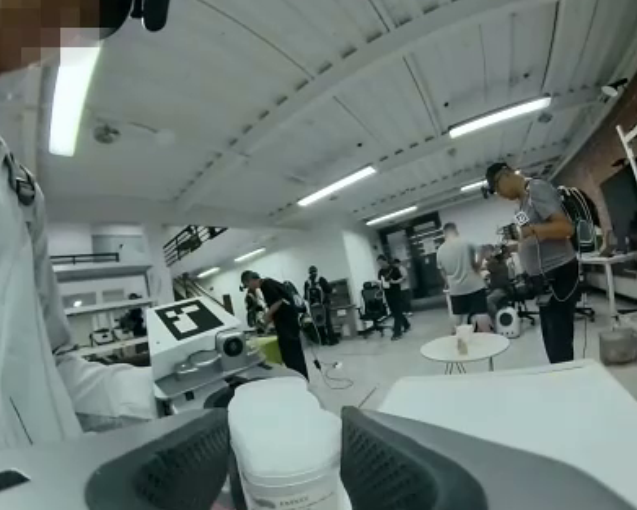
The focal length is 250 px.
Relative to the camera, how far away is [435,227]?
5382 millimetres

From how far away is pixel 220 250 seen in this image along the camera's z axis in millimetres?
5414

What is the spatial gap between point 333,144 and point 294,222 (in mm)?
2452

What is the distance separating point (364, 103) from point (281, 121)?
97.8 centimetres

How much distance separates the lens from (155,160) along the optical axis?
250.3cm

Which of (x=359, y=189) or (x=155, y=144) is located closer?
(x=155, y=144)

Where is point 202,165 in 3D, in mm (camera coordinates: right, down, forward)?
(-1470, -1208, 2952)

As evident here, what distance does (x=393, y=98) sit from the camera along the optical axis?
2592 mm

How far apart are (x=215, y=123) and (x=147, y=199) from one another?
1868mm

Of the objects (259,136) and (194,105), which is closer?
(194,105)

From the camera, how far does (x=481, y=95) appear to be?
259.8 centimetres

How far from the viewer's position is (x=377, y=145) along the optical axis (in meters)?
3.561

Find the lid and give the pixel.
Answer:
(284, 429)

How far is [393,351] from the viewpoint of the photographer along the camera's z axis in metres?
3.660

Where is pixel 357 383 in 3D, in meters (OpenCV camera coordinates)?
(0.506, 1.541, 2.744)

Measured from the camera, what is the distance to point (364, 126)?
3033mm

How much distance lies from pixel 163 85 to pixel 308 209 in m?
3.842

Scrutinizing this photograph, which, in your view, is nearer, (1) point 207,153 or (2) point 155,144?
(2) point 155,144
